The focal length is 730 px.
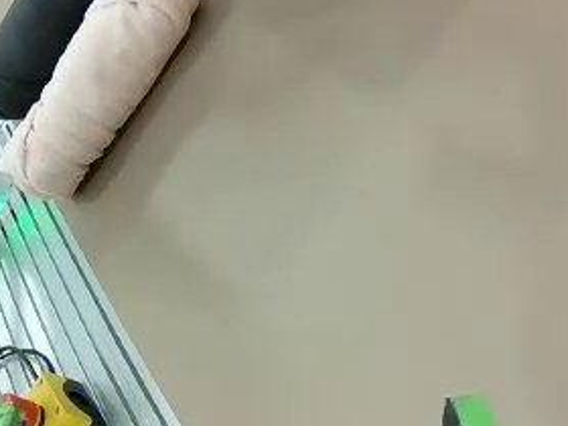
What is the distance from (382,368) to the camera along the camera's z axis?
1.214 feet

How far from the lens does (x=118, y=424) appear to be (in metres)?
0.712

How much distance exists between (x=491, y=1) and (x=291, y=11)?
0.533ft

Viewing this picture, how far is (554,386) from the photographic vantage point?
309mm

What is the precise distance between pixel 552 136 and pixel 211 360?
0.242m

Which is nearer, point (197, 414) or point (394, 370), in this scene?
point (394, 370)

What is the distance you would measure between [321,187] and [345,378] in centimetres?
11.8

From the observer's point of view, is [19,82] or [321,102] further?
[19,82]

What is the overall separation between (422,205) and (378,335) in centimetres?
7.2

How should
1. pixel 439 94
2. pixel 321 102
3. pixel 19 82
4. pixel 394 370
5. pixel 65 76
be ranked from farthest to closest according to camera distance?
pixel 19 82 > pixel 65 76 > pixel 321 102 > pixel 439 94 > pixel 394 370

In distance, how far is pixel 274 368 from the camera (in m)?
0.416

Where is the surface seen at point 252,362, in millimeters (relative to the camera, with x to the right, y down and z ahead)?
(-18, 88, 430)

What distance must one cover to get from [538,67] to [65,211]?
42.1 centimetres

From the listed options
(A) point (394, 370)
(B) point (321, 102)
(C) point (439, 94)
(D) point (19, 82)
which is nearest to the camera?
(A) point (394, 370)

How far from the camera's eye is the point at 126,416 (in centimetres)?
70.5

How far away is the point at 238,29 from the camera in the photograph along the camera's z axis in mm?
548

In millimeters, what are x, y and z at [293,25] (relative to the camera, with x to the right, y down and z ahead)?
(7, -132, 507)

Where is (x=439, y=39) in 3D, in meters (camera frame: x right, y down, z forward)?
(0.091, -0.101, 0.417)

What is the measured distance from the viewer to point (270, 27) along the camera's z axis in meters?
0.524

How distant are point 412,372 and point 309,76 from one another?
21.3 cm

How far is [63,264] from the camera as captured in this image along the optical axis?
869mm

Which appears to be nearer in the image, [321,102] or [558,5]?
[558,5]

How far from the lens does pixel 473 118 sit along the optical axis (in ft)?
1.260
